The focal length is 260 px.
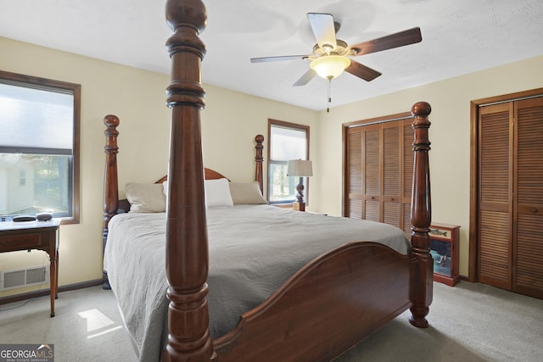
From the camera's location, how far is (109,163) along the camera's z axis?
2.77 metres

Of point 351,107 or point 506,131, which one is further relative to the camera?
point 351,107

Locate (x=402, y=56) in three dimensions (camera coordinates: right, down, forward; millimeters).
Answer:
(1384, -1316, 2734)

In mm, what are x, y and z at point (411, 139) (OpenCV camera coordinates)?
(1985, -588, 3662)

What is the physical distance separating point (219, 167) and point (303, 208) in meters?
1.47

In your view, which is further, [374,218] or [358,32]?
[374,218]

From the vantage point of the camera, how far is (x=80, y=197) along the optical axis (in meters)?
2.77

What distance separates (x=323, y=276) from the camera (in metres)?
1.34

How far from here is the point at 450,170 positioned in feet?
10.8

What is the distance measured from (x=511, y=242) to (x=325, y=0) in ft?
10.2

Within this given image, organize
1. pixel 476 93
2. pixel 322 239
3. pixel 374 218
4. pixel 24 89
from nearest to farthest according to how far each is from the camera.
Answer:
pixel 322 239
pixel 24 89
pixel 476 93
pixel 374 218

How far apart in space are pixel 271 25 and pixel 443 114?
2569 millimetres

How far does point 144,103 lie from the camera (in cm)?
314

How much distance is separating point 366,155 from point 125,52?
11.7ft

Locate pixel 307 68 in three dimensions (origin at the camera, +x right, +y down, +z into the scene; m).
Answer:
(0.43, -1.34, 3.07)

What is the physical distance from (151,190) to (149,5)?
1752 mm

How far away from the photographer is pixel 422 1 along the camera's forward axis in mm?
1872

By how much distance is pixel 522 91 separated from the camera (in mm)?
2766

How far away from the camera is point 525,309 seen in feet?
7.93

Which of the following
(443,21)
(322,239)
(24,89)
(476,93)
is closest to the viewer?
(322,239)

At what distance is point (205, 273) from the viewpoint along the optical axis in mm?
832

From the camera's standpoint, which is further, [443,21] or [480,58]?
[480,58]

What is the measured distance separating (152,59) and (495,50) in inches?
140
